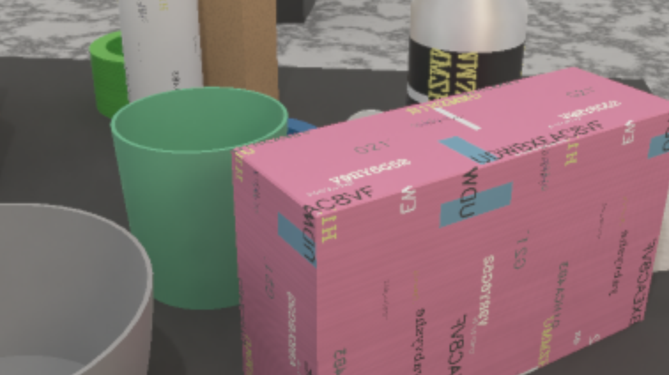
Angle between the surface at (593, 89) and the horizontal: 0°
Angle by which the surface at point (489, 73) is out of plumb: 0°
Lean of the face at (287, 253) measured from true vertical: 0°
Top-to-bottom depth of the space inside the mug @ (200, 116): 80 mm
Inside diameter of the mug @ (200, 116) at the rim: 83 mm
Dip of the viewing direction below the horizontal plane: 27°
